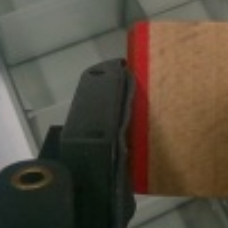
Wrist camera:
The wooden block near <186, 106> — depth? No need to be exact.
Answer:
Depth: 83 mm.
What's the depth of point <68, 77> in this frame? No need to be exact.
Answer:
Looks like 243 mm.
Which is nearer to us in this shot, point <175, 86> or point <63, 92>?
Answer:
Point <175, 86>, it seems.
Work out how far point <57, 117> is from the camera's viewpoint. No need to be exact.
Answer:
197 mm, roughly.
Is point <14, 106> out past 400 mm from the camera? True or false?
Answer:
false
Determine the additional camera distance of point <12, 108> over point <155, 115>. No need to be exact.
Answer:
About 155 mm further away.
